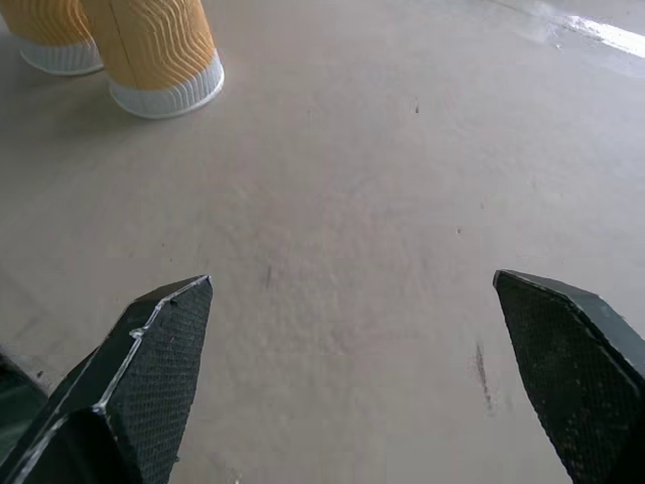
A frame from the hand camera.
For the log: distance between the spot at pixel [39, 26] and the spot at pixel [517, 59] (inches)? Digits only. 12.5
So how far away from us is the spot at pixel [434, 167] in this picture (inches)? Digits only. 8.8
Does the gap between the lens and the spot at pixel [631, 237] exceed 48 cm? No
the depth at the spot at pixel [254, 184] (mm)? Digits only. 218
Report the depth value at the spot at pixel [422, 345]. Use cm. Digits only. 17.1
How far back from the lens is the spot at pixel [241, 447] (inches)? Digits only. 6.0
